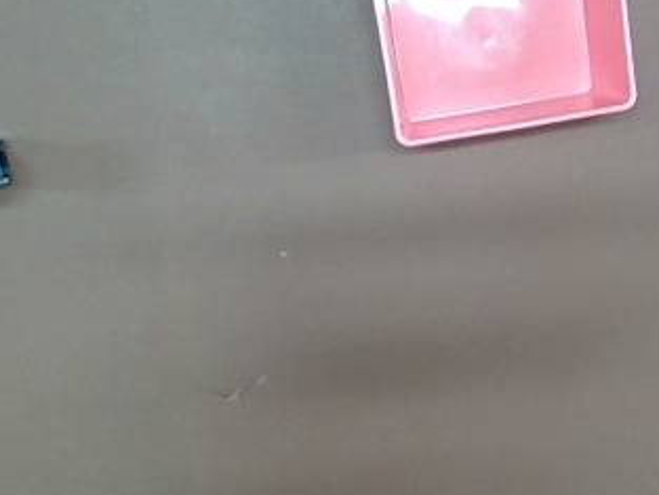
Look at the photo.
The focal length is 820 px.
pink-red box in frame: true
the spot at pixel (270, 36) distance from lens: 54.9 cm
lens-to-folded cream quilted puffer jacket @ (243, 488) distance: no folded cream quilted puffer jacket in view
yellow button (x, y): not in view
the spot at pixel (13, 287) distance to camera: 59.2 cm
